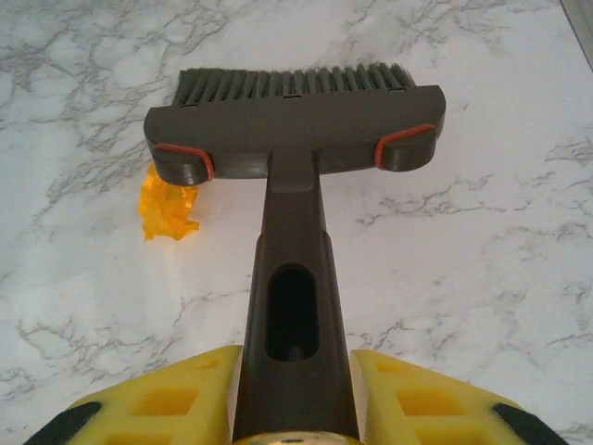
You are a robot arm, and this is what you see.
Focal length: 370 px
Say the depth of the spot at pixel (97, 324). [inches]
8.4 in.

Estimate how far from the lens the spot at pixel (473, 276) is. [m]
0.234 m.

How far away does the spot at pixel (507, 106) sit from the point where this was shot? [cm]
25.2 cm.

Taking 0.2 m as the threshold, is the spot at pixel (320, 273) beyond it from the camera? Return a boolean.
False

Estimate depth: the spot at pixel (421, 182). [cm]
24.0 cm.

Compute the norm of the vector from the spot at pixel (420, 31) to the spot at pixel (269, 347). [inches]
10.1 in.

